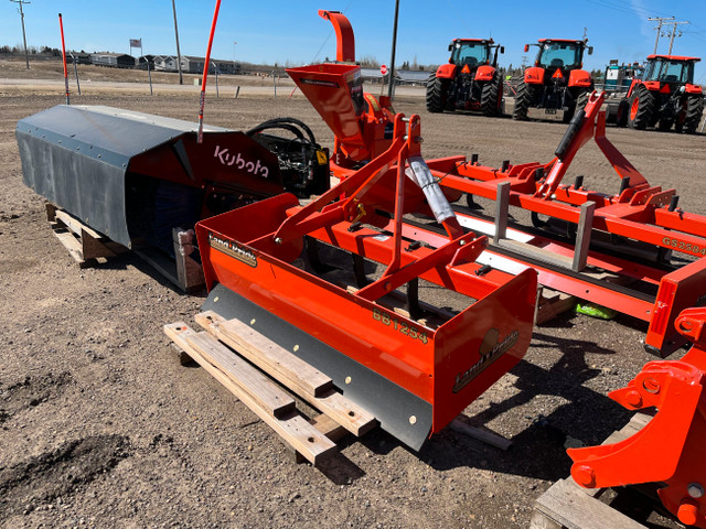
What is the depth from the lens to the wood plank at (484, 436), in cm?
305.1
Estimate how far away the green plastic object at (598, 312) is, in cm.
456.6
